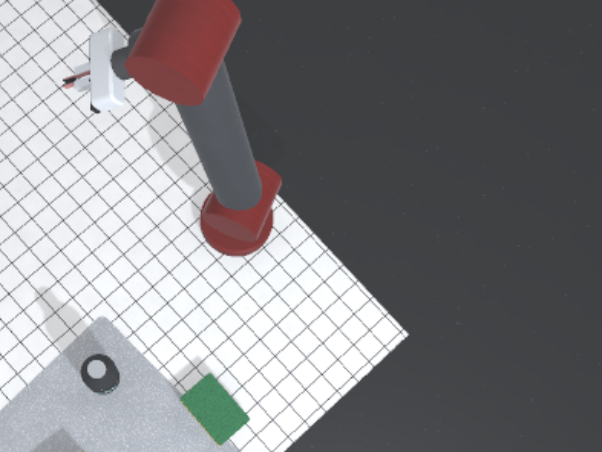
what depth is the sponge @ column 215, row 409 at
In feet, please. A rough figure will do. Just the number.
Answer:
5
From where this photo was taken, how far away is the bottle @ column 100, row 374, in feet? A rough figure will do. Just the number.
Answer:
5
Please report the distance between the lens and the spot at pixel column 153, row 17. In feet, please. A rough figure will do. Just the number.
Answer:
4
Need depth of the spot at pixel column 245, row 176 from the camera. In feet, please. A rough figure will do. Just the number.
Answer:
5
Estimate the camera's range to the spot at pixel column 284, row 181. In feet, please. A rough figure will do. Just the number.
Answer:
8
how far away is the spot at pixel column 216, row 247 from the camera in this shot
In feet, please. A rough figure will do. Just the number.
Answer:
6
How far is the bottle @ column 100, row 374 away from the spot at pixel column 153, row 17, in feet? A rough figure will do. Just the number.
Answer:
2
